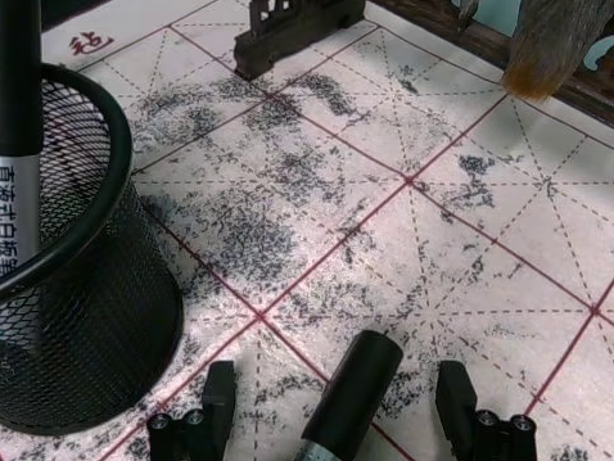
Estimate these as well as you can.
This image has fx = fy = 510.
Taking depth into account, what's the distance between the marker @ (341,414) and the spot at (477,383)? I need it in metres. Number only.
0.057

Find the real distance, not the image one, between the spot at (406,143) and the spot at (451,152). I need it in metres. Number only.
0.024

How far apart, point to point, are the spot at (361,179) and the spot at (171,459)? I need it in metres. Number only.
0.161

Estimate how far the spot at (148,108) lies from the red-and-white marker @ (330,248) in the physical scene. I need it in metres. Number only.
No red-and-white marker visible

